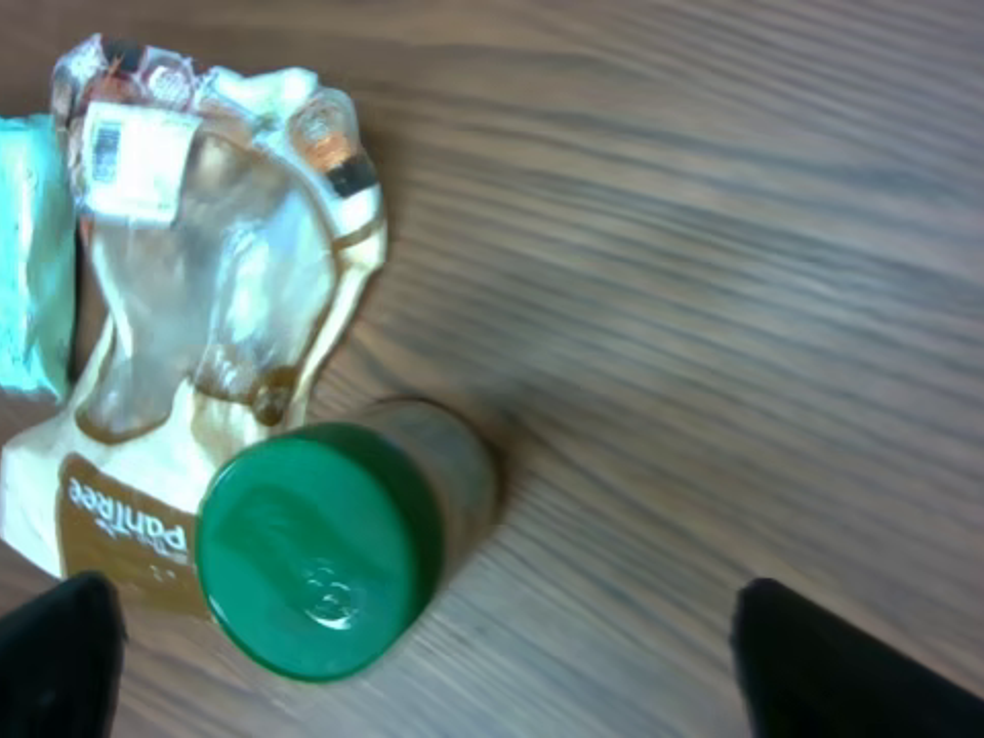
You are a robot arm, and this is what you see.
If the photo were cut vertically halfway between the green-lidded jar and the green packet at (x=1, y=208), would the green-lidded jar be on the left or right piece?
Right
Horizontally in the camera view, the space between the green-lidded jar and the green packet at (x=1, y=208) lies on which side of the green packet at (x=1, y=208), left or right?
Right
Does the green packet at (x=1, y=208) fail to be farther from the camera than the green-lidded jar?
No
With only the camera's flash lighting them and equally reflective surfaces, which should I tell someone will look dimmer, the green packet at (x=1, y=208) or the green-lidded jar?
The green packet
